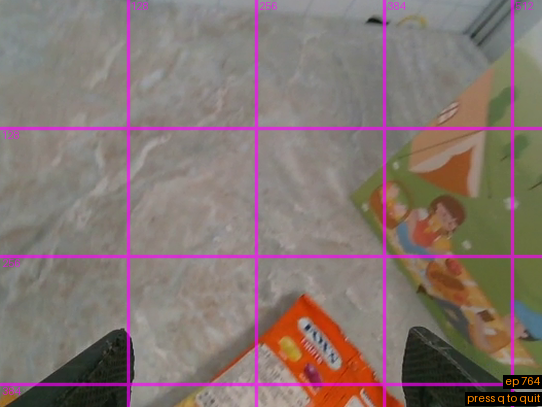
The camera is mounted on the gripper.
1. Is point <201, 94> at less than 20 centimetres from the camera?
No.
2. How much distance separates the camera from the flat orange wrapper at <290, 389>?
25.7 centimetres.
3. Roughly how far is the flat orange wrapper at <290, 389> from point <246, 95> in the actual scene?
29.3 centimetres.
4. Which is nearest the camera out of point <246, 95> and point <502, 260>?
Point <502, 260>.
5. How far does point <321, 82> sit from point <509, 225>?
28.8 centimetres.
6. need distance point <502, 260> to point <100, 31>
41.2 centimetres.
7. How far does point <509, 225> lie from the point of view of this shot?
27.4 centimetres.
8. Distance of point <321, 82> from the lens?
49.1 centimetres.
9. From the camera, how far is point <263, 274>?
32.6 centimetres.
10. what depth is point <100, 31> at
40.0 centimetres.
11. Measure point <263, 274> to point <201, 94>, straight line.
19.5 centimetres.
